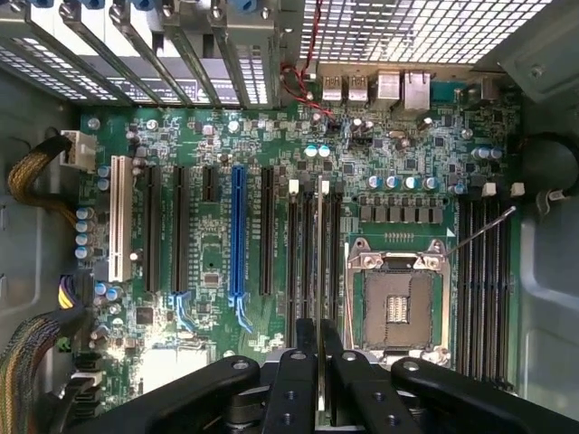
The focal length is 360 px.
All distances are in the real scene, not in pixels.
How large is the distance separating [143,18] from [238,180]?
118mm

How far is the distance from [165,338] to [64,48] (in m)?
0.191

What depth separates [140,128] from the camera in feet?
0.840

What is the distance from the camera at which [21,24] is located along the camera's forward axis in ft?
0.487

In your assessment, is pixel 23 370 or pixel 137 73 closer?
pixel 23 370

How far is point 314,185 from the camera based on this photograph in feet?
0.791

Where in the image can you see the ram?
[317, 271]

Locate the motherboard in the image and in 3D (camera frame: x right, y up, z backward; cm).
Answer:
(207,262), at (-5.9, -3.0, -25.7)

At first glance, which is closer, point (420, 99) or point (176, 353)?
point (420, 99)

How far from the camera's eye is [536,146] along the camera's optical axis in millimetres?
246

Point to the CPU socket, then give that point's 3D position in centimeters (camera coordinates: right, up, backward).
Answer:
[397, 304], at (7.9, -6.0, -25.8)

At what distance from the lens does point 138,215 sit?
25.5 cm

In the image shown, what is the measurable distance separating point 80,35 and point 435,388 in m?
0.194

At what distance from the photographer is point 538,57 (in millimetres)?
185

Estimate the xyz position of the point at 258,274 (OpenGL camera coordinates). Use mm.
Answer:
(-22, -38, -257)

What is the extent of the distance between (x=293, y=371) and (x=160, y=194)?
7.59 inches

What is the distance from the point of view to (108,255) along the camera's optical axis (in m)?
0.255

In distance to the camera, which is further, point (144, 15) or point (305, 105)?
point (305, 105)

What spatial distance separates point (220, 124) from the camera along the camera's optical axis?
257 mm

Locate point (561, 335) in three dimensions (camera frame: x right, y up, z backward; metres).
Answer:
(0.174, -0.073, -0.224)
